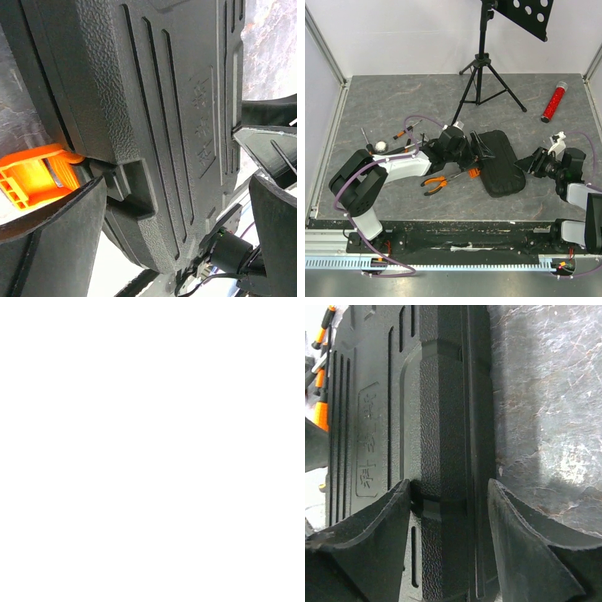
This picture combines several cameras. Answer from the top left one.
Does the end effector need a leftward or rightward shift to align with the orange latch at 31,176?
=> left
